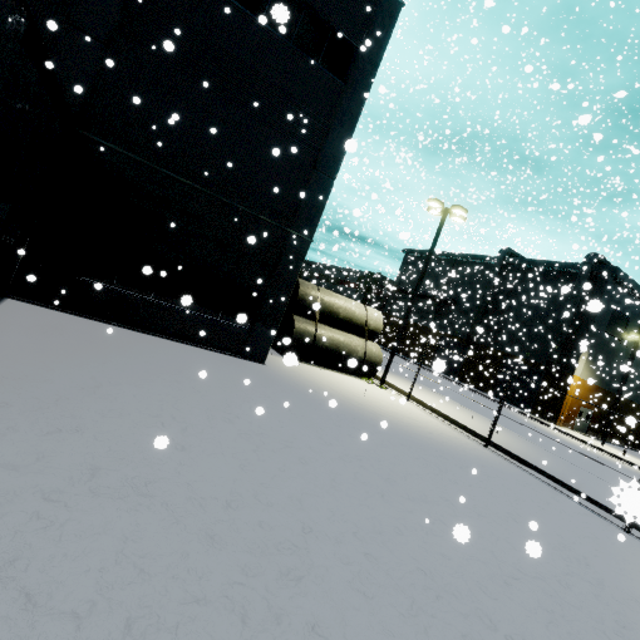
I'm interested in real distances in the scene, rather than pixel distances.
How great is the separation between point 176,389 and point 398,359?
4194cm

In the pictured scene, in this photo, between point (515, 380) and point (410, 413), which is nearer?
point (410, 413)

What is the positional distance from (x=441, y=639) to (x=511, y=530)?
15.2 feet

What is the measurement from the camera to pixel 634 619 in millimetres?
6336

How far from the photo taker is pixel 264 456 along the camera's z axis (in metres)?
7.49

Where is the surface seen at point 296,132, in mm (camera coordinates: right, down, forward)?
(-808, -6877, 14436)

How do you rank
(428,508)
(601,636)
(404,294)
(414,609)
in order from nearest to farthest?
(414,609) → (601,636) → (428,508) → (404,294)

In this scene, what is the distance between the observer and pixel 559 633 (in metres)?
5.28

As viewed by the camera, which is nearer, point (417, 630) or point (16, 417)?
point (417, 630)

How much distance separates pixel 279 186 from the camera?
14.6m

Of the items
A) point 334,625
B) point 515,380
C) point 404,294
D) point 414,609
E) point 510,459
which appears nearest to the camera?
point 334,625

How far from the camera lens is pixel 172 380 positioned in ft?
32.2

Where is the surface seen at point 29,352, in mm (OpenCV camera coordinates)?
(-5691, 603, 8423)

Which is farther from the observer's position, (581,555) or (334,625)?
(581,555)

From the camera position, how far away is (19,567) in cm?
363

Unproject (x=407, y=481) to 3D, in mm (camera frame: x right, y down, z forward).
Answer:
(1927, 3485, 8799)

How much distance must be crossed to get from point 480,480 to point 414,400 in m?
9.93

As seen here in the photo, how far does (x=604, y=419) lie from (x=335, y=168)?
4248 centimetres

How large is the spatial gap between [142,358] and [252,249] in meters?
5.71

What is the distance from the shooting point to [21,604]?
332 centimetres

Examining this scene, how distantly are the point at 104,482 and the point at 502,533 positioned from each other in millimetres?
7078

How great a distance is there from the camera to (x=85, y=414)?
6661 mm

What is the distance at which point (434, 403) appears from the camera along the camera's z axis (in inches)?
830
